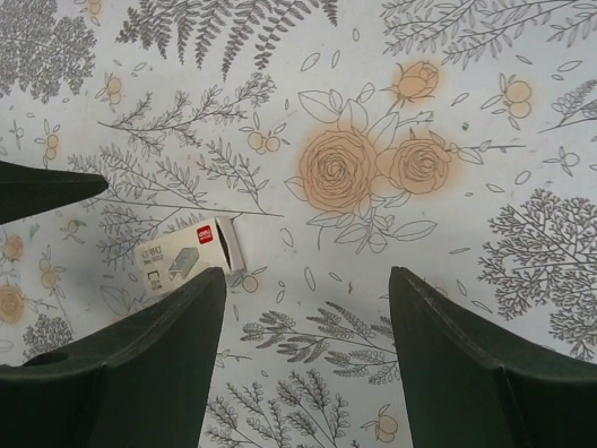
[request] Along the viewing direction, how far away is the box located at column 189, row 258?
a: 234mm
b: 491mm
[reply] a
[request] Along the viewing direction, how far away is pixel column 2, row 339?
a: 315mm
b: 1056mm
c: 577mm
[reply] a
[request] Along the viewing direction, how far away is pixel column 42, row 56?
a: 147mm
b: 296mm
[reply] b
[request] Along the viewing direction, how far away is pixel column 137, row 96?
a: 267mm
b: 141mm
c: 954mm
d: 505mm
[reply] a
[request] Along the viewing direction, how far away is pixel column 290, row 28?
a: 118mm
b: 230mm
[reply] b
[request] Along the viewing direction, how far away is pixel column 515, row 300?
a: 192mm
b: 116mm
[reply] a
